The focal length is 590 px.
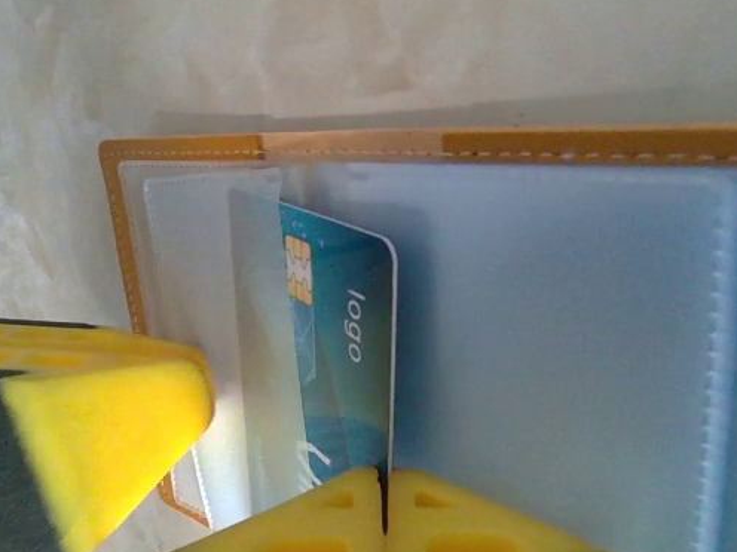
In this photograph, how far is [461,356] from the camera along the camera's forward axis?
9.1 cm

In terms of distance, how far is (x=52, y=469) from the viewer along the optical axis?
99 mm

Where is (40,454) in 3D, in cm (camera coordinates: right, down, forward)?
(-5.5, 3.0, 9.8)

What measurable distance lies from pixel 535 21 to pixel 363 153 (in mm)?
36

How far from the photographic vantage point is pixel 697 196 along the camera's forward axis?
6.6cm

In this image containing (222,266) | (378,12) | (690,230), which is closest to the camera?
(690,230)

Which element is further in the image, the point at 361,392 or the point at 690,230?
the point at 361,392

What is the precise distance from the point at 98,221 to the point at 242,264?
0.086 m

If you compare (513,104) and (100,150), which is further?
(100,150)

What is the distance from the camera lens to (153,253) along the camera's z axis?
0.504 ft

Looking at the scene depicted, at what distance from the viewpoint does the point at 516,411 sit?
88mm

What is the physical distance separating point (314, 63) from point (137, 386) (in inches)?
2.72

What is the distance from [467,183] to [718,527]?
0.056 m

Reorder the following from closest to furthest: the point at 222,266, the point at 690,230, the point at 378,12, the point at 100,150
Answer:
the point at 690,230 → the point at 378,12 → the point at 222,266 → the point at 100,150

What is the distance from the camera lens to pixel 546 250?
0.260ft

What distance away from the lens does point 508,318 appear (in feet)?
0.280

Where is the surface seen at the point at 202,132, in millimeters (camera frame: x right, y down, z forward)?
(-37, -32, 132)

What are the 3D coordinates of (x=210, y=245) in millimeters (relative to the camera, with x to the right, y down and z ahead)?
(-35, -7, 129)

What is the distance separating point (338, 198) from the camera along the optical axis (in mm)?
105

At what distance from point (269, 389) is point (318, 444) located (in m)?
0.018

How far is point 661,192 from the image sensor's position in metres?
0.068

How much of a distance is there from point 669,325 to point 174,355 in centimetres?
9.8

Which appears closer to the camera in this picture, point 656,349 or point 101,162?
point 656,349
